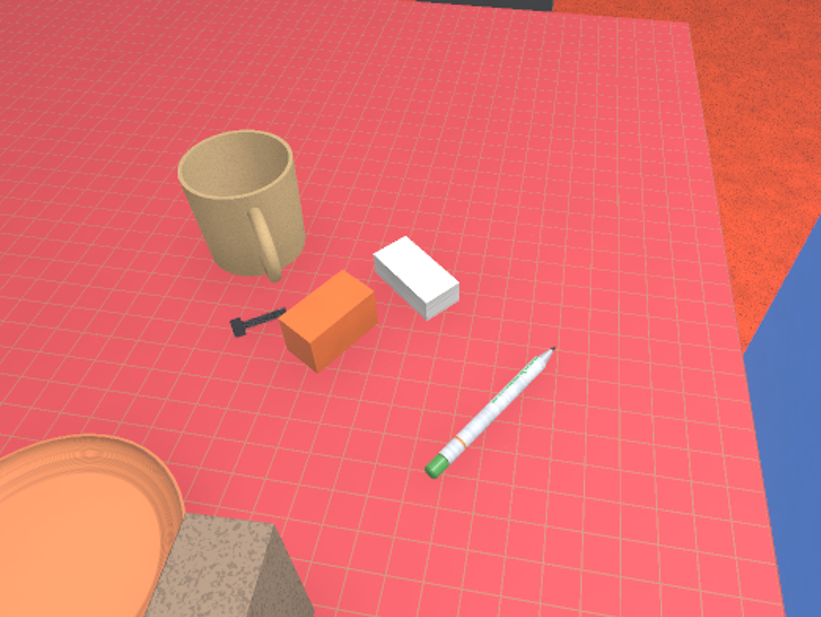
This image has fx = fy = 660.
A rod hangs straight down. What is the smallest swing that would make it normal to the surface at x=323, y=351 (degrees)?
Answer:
90
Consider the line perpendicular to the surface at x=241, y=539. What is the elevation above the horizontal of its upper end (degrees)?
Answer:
90
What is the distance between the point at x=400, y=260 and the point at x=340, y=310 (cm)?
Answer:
7.4
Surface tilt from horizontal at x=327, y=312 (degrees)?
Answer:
0
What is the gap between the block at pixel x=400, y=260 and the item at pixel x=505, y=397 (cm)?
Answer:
7.7
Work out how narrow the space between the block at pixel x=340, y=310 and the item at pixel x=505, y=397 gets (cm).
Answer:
10.5
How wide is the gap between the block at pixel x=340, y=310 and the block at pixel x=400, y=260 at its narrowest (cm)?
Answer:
2.9
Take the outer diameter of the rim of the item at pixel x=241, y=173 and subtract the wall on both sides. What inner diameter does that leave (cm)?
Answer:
7.7
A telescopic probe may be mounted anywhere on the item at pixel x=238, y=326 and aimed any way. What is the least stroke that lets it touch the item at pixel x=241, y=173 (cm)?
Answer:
1.8
